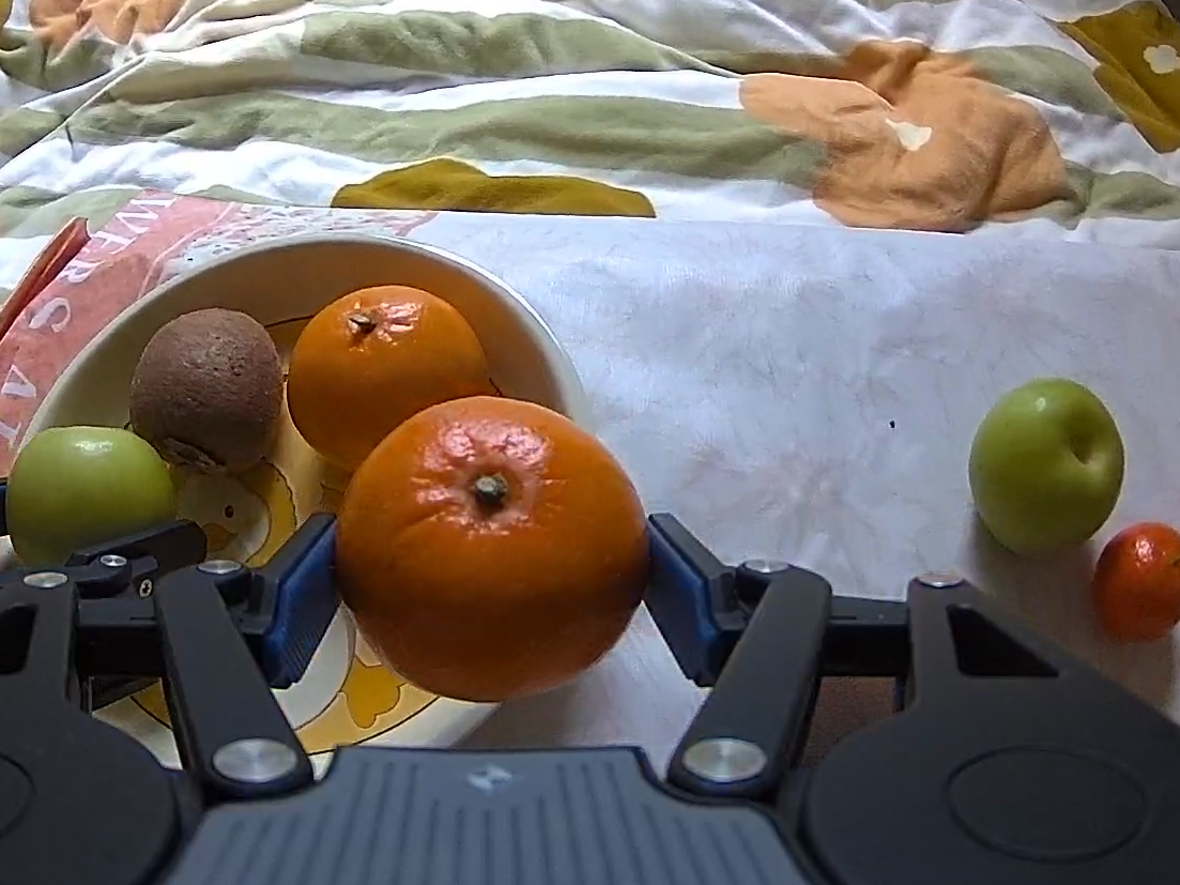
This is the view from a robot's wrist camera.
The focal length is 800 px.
**In the frame, is the green apple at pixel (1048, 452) to the right or to the left of the kiwi?**
right

**is the green apple closer to the camera than the large orange at pixel (489, 530) or farther? one word please**
farther

**If the kiwi at pixel (210, 380) marks the destination, how far should the large orange at pixel (489, 530) travel left/right, up/down and forward/back as the camera sees it? Measure in metres.**
left 0.088, up 0.015, forward 0.129

**Robot gripper fingers open to 0.03 meters: is the large orange at pixel (489, 530) narrow enough to fit between them?**
Nope.

